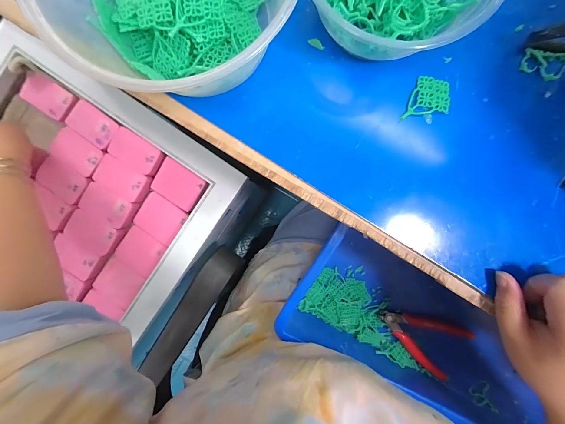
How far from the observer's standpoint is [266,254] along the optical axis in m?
0.477

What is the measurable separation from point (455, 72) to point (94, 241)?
1.597 feet

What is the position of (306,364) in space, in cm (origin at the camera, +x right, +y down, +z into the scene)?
(2.2, 14.2, 25.5)

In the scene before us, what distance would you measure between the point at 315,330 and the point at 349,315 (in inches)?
2.13

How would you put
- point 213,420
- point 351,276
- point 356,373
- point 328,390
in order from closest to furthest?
point 213,420 < point 328,390 < point 356,373 < point 351,276

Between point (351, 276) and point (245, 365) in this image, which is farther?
point (351, 276)

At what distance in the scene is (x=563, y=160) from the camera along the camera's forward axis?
0.726ft

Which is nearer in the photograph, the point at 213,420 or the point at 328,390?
the point at 213,420

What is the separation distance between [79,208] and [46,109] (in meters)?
0.152

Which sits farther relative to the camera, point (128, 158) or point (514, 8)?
point (128, 158)

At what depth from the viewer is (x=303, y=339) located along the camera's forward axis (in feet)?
1.121

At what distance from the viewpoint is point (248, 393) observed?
0.730ft

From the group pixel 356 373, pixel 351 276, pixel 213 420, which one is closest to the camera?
pixel 213 420

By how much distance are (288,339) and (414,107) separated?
0.286 metres

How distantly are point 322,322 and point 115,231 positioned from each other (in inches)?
13.08

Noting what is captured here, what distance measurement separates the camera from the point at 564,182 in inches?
8.65

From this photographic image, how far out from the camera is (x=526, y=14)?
21.9cm

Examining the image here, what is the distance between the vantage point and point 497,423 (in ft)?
1.199

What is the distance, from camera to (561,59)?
0.722 ft

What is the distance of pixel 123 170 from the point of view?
1.317 feet

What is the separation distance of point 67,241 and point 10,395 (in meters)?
0.289

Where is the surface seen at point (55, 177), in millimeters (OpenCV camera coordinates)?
(-333, -50, 400)

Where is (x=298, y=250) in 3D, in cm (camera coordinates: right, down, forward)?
(2.6, 6.4, 45.6)
